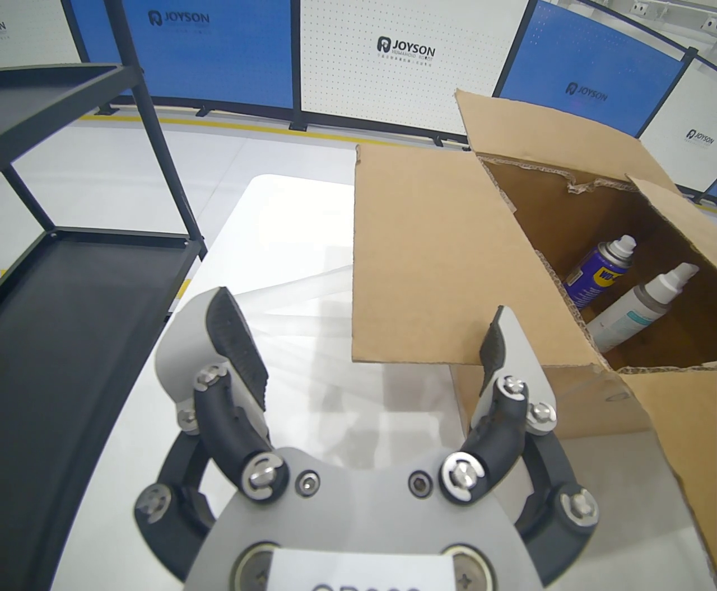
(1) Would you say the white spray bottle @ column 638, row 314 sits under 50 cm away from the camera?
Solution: Yes.
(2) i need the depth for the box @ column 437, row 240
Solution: 17.2 cm.
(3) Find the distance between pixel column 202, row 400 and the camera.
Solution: 7.6 cm.
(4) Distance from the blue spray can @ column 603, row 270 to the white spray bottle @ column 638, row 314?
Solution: 6.3 cm.
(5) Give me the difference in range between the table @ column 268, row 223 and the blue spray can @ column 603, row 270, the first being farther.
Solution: 10.1 cm.
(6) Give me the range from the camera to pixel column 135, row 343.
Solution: 47.1 cm.
